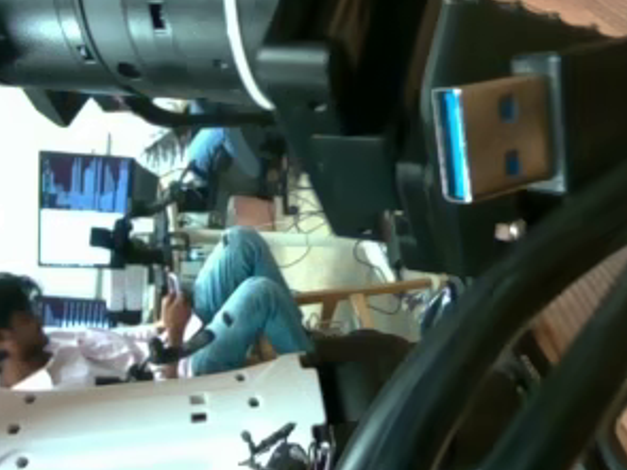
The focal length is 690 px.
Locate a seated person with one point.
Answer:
(96,356)

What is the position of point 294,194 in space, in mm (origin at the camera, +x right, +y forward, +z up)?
(-87, 3370, 197)

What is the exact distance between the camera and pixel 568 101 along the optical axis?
10.4 centimetres

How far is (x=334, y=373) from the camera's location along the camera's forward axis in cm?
39.5

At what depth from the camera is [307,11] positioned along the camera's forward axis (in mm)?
115

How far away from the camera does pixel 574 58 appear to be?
0.339 feet

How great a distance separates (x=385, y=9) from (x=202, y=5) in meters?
0.045

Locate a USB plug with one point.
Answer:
[496,128]

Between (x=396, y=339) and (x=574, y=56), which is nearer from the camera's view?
(x=574, y=56)

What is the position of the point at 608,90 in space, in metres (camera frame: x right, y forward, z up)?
(0.047, 0.106, 0.023)

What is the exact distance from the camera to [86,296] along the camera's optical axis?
3221 mm

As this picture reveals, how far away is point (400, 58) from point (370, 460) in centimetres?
8.0

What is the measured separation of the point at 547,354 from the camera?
461mm

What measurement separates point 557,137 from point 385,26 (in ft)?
0.127

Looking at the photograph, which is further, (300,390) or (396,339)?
(396,339)

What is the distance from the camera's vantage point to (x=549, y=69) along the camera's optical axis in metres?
0.103

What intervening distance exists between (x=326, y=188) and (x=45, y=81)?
0.089m

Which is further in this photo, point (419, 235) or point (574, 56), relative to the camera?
point (419, 235)

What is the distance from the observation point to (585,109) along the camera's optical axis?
0.344ft
